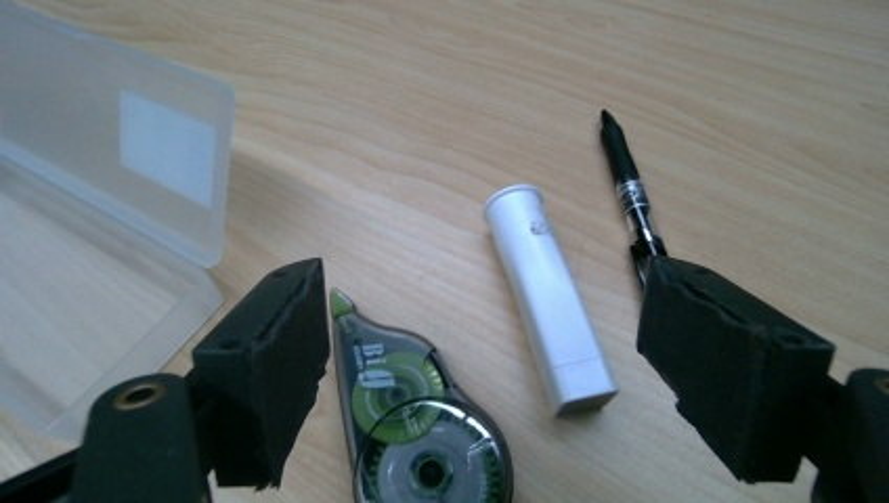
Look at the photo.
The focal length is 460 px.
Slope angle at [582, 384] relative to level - 3 deg
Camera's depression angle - 54 deg
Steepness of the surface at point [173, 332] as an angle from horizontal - 0 deg
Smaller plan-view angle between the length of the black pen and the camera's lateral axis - 89 deg
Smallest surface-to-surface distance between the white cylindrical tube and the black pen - 4 cm
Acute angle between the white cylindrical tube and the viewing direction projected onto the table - 8 deg
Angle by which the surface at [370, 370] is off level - 1 deg
